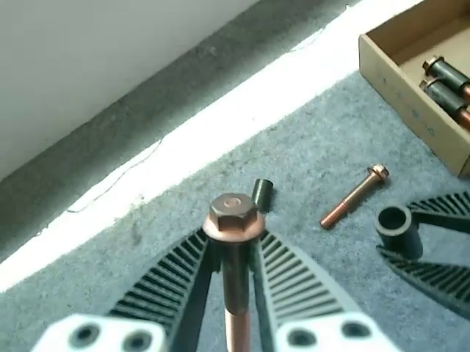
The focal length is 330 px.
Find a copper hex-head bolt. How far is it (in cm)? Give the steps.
Position in the image: (377, 175)
Edge pixels: (320, 224), (384, 167)
Span in pixels = √((384 − 320)² + (224 − 167)²) = 86 px
Real span ≈ 7.5 cm
Depth = focal length × real span ÷ span in pixels = 330 × 7.5 ÷ 86 = 28.8 cm
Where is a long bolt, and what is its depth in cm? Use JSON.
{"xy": [233, 223], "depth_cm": 11.1}
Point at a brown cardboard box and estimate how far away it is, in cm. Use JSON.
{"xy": [435, 27], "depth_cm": 34.6}
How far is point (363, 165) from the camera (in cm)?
31.3
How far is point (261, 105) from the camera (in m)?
0.39
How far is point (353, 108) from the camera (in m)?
0.34
